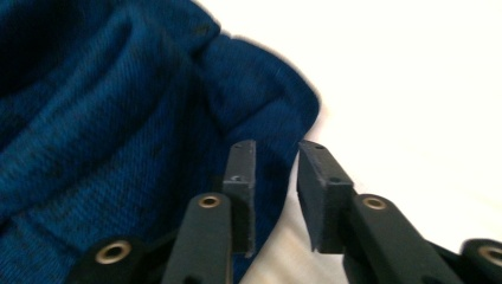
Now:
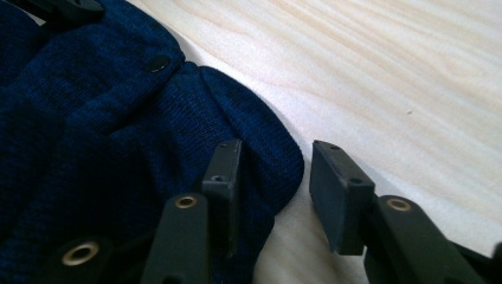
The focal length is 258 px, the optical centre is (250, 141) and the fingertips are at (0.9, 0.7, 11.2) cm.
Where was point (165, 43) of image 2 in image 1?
[203, 16]
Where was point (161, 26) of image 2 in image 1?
[197, 5]
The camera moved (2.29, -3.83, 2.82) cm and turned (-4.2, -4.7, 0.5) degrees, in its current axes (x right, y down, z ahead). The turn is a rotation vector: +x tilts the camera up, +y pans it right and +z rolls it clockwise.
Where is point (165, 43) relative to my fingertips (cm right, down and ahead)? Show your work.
Same point in image 1: (203, 16)
Lens distortion: small
Without the rotation = (203, 16) rotated by (4.2, 4.7, -0.5) degrees = (222, -6)
Parallax in x = 222 - 165 = 57 px
Pixels from centre = 222 - 250 = -28 px
Depth = (focal length · move right - pixels from centre · move ahead) / parallax = (258 · 2.29 - (-28) · 2.82) / 57 = (590.82 - (-78.96)) / 57 = 669.78 / 57 = 11.8 cm
Right of the camera = (x - centre x) · depth / focal length = (165 - 250) · 11.8 / 258 = -3.9 cm
Down from the camera = (y - centre y) · depth / focal length = (43 - 141) · 11.8 / 258 = -4.5 cm
Offset = (right, down, depth) - fingertips = (-3.9, -4.5, 11.8) - (0.9, 0.7, 11.2) = (-4.8, -5.2, 0.6) cm
Would the fingertips close on that exact spot? no
